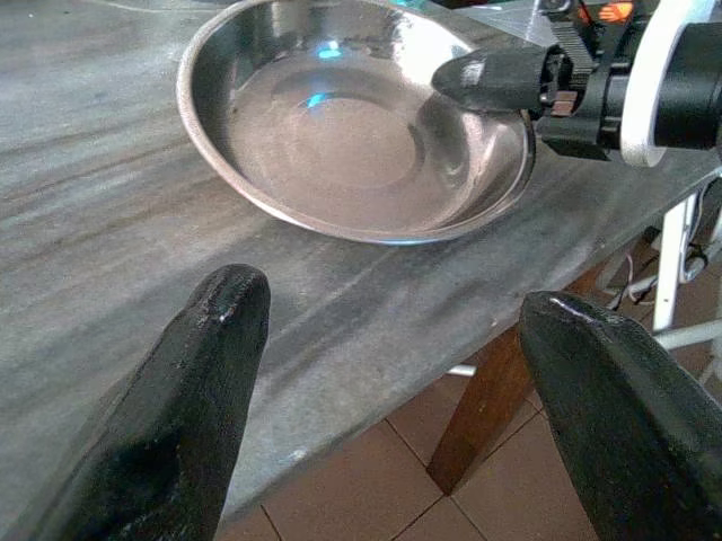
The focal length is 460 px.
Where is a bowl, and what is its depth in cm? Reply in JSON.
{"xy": [309, 104], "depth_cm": 26.0}
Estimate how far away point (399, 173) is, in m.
0.24
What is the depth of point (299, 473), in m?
0.14
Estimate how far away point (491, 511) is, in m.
0.83
